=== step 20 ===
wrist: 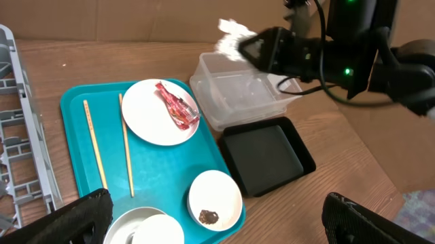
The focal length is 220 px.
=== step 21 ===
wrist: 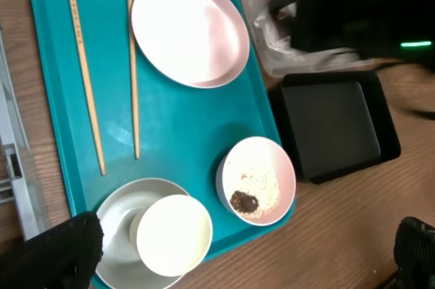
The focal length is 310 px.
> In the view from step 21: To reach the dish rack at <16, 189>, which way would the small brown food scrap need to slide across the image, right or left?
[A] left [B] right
[A] left
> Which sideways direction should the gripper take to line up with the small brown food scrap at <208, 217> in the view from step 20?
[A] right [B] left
[B] left
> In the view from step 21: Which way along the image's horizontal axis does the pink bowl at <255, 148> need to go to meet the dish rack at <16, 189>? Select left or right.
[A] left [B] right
[A] left
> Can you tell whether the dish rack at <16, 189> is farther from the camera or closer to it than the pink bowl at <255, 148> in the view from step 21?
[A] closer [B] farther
[A] closer
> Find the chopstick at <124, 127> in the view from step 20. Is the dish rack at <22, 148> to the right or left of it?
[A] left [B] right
[A] left
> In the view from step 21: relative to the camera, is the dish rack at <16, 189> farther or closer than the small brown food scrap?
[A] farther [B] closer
[B] closer
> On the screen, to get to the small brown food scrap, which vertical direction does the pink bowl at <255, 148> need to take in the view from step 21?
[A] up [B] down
[B] down
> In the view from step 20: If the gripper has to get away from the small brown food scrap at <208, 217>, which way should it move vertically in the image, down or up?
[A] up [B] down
[A] up
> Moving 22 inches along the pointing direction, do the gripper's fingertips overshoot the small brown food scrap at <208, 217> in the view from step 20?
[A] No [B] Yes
[B] Yes
